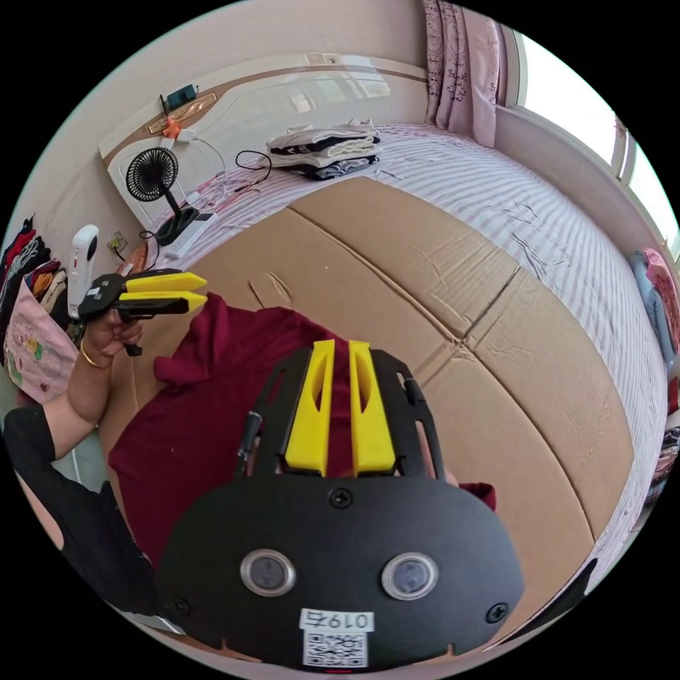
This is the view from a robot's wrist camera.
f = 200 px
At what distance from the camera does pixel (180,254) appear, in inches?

~16.8 inches

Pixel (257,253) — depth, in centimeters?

~37.0 centimeters

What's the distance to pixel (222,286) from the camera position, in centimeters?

~34.0 centimeters

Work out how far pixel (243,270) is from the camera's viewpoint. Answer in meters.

~0.351 meters

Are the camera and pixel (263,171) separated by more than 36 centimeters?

yep

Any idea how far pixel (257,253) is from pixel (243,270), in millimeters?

~52 millimeters

